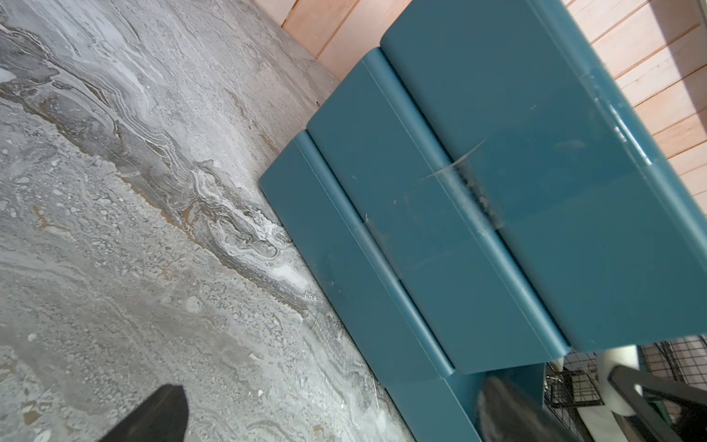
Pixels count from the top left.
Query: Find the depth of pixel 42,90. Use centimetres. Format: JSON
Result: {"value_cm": 18.8}
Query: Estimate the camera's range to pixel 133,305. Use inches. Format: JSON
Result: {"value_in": 6.9}
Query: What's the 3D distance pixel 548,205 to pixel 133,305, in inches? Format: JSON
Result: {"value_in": 9.1}
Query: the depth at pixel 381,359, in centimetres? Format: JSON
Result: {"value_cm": 25.8}
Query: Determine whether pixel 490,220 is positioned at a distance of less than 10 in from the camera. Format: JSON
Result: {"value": true}
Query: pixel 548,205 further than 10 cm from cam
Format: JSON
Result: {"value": true}
